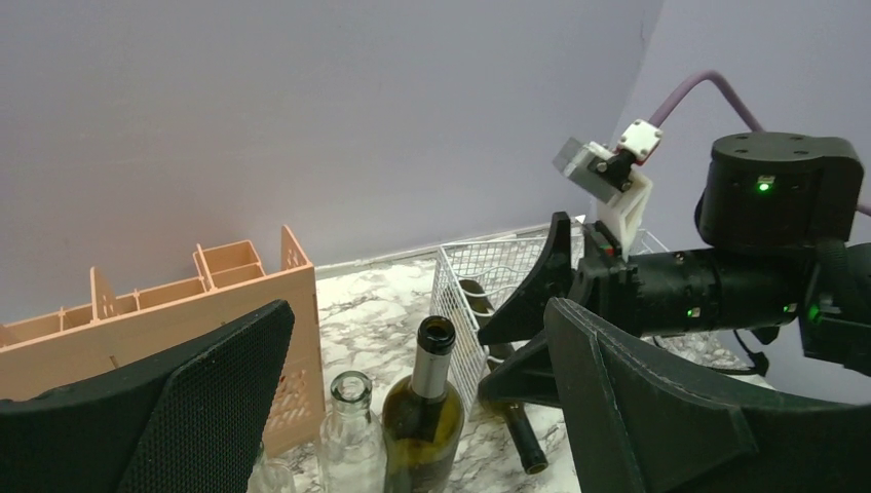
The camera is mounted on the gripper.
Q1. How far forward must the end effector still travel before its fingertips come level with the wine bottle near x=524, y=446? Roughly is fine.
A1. Roughly 0.08 m ahead of the tips.

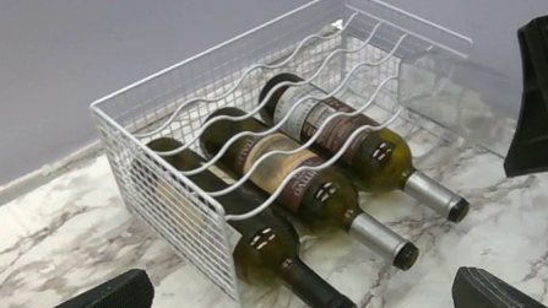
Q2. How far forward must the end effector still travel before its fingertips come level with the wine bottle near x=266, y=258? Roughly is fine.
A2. Roughly 0.20 m ahead of the tips.

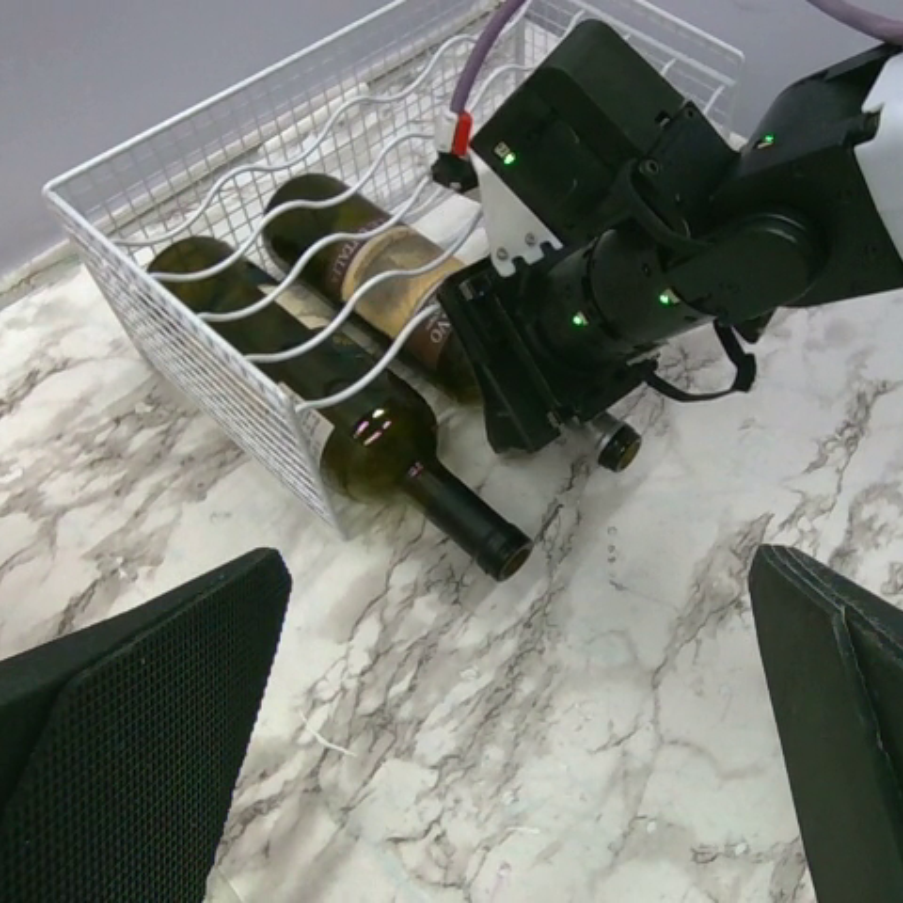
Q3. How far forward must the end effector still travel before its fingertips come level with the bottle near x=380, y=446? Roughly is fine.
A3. Roughly 0.21 m ahead of the tips.

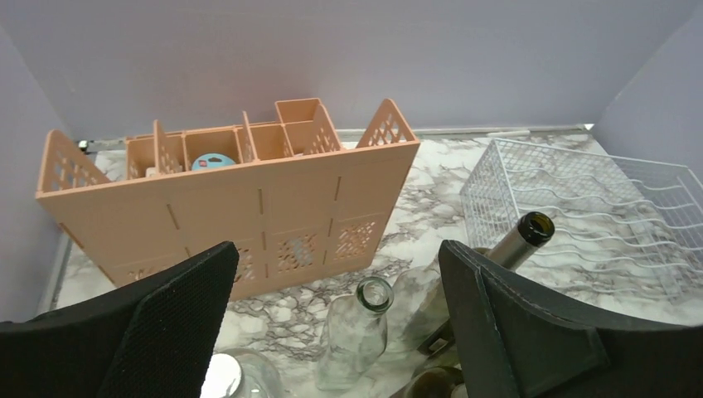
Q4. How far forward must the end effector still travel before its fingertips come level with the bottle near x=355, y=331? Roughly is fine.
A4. Roughly 0.03 m ahead of the tips.

